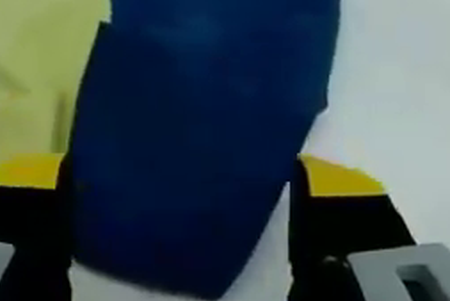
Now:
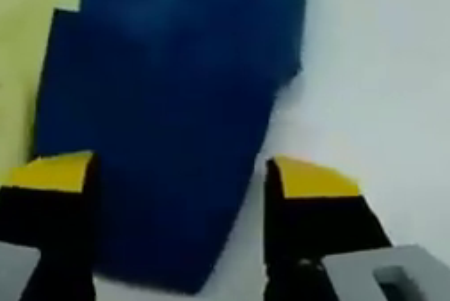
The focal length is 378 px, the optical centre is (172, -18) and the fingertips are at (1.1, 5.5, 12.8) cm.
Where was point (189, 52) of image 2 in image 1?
[224, 77]
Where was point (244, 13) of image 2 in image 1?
[279, 46]
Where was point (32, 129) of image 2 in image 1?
[65, 139]
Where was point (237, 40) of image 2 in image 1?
[273, 71]
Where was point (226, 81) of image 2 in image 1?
[263, 109]
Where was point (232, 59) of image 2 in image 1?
[268, 89]
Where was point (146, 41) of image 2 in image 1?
[181, 60]
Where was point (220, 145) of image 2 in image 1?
[249, 167]
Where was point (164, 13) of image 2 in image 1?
[199, 35]
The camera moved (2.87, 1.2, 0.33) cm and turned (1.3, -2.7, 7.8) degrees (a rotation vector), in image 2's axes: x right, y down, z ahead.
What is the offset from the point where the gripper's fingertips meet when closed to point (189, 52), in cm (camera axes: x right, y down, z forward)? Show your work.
Same point in image 1: (224, 77)
Lens distortion: small
With the camera's turn undone = (224, 77) rotated by (-1.3, 2.7, -7.8) degrees = (256, 78)
Shift in x = 256 - 189 = 67 px
Pixels from centre = 256 - 172 = 84 px
Depth = (focal length * move right - pixels from centre * move ahead) / shift = (378 * 2.87 - 84 * 0.33) / 67 = (1084.86 - 27.72) / 67 = 1057.14 / 67 = 15.8 cm
Right of the camera = (x - centre x) * depth / focal length = (189 - 172) * 15.8 / 378 = 0.7 cm
Down from the camera = (y - centre y) * depth / focal length = (52 - (-18)) * 15.8 / 378 = 2.9 cm
Offset = (right, down, depth) - fingertips = (0.7, 2.9, 15.8) - (1.1, 5.5, 12.8) = (-0.4, -2.6, 3.0) cm
Would the fingertips close on that exact spot? no
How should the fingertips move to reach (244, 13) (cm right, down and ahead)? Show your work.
Same point in image 1: (279, 46)
Lens distortion: small
With the camera's turn undone = (279, 46) rotated by (-1.3, 2.7, -7.8) degrees = (307, 39)
Shift in x = 307 - 244 = 63 px
Pixels from centre = 307 - 172 = 135 px
Depth = (focal length * move right - pixels from centre * move ahead) / shift = (378 * 2.87 - 135 * 0.33) / 63 = (1084.86 - 44.55) / 63 = 1040.31 / 63 = 16.5 cm
Right of the camera = (x - centre x) * depth / focal length = (244 - 172) * 16.5 / 378 = 3.1 cm
Down from the camera = (y - centre y) * depth / focal length = (13 - (-18)) * 16.5 / 378 = 1.4 cm
Offset = (right, down, depth) - fingertips = (3.1, 1.4, 16.5) - (1.1, 5.5, 12.8) = (2.0, -4.1, 3.7) cm
Would the fingertips close on that exact spot? no
